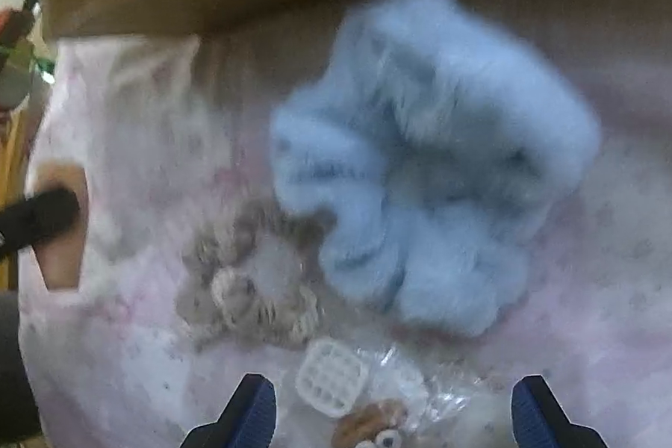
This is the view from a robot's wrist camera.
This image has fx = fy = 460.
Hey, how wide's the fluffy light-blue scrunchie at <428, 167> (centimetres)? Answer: roughly 7.4cm
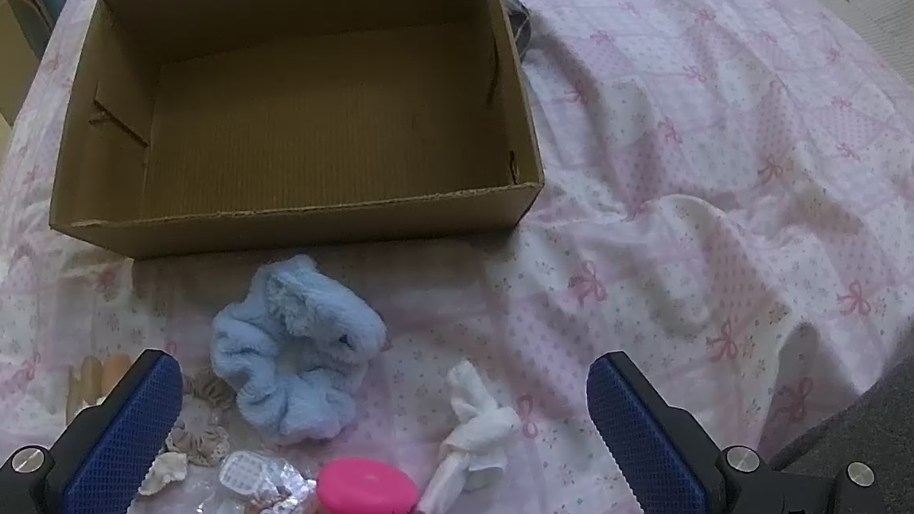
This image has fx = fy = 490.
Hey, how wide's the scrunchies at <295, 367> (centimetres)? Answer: roughly 7.8cm
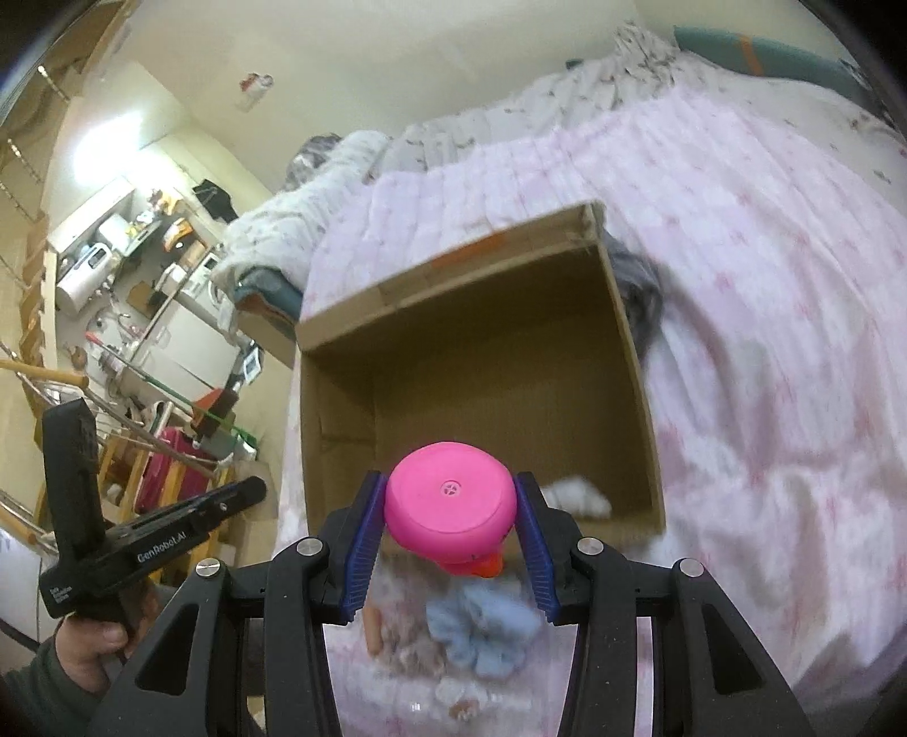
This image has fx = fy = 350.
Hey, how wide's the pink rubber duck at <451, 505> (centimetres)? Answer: roughly 4.1cm
